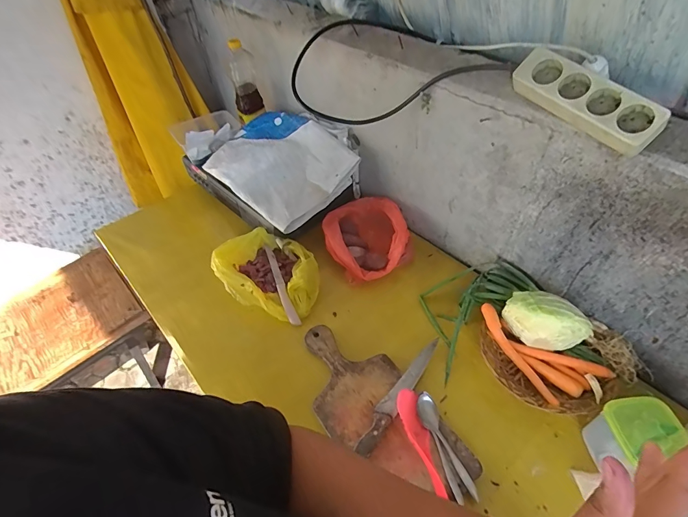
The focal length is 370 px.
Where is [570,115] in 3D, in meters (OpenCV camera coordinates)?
(0.318, -0.201, 0.523)

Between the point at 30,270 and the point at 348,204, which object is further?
the point at 30,270

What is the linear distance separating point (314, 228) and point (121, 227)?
1.787 feet

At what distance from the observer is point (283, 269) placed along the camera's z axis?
0.835m

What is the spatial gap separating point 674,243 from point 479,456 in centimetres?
43.4

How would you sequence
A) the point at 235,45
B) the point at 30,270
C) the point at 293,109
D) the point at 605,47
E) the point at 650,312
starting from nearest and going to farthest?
the point at 605,47
the point at 650,312
the point at 235,45
the point at 293,109
the point at 30,270

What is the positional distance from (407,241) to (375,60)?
1.288ft

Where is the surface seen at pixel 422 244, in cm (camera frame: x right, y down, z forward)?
(19.4, -3.5, 92.2)

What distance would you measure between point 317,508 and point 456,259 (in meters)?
0.713

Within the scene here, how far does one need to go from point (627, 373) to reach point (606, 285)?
0.152 meters

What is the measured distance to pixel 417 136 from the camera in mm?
776

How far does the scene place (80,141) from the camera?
1.225 m

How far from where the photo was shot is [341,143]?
93.9cm

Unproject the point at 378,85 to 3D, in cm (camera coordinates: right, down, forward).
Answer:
(7.3, -36.3, 78.1)

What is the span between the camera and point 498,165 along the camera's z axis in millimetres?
673

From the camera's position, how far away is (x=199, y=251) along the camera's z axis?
3.001ft

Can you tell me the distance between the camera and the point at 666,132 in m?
0.486

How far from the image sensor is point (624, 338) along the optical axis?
0.669m

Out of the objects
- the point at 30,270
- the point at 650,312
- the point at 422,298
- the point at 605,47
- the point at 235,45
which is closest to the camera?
the point at 605,47

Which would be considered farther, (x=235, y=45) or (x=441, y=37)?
(x=235, y=45)

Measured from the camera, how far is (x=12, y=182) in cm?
115.2

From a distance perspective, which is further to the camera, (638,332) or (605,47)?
(638,332)

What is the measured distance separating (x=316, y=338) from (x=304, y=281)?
12.3cm
